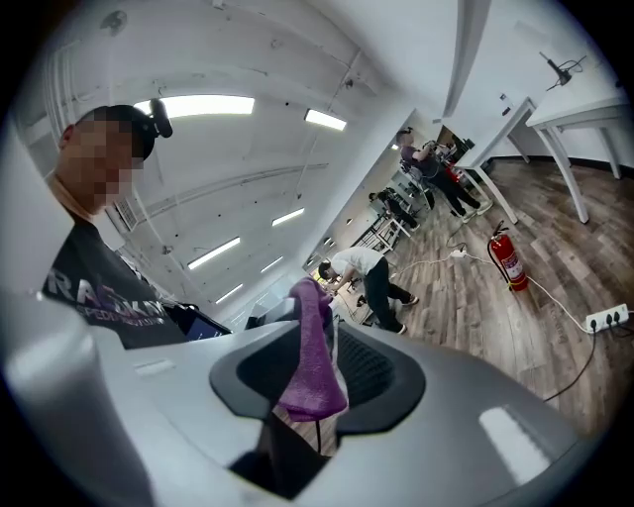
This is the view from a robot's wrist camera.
- distance between the spot at (276, 186) and the spot at (354, 286) (m): 3.6
- range to the spot at (221, 228) (m): 3.4
- camera-to-spot at (354, 286) distance (m): 4.4
- the spot at (375, 142) → the spot at (221, 228) length (m): 4.5
- camera range to the spot at (307, 152) (m): 3.3
- the spot at (372, 143) observed depth (m): 3.3
- direct distance the spot at (194, 289)–the spot at (372, 143) (m): 7.0
